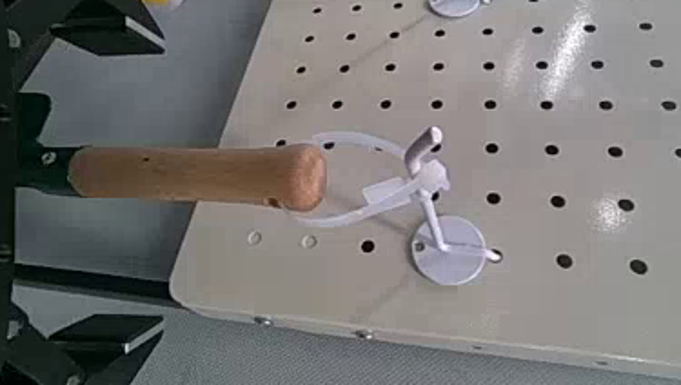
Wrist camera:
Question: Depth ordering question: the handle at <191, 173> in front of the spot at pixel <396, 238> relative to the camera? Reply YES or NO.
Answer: YES

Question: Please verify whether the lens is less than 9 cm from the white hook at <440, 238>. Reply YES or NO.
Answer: NO

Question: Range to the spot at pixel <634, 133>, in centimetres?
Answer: 19.0

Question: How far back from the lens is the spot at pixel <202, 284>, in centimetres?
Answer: 19.4

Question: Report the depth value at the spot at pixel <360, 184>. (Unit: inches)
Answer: 8.1

